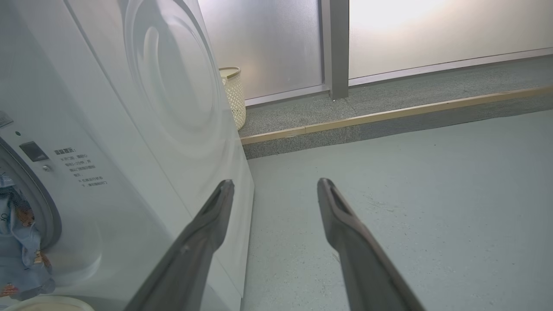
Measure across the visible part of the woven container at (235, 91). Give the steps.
Real size ≈ 25.3 cm
Edge pixels: (228, 67), (244, 121)
Apparent size = √((244 - 228)² + (121 - 67)²) = 56 px
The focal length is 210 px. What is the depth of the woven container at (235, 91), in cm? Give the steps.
Distance from the camera = focal length · real size / apparent size = 210 · 25.3 / 56 = 94.9 cm
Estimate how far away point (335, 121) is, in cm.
93.7
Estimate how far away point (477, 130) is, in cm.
89.3
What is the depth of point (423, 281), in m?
0.473
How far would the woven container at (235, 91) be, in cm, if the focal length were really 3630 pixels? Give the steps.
Distance from the camera = focal length · real size / apparent size = 3630 · 25.3 / 56 = 1640.0 cm
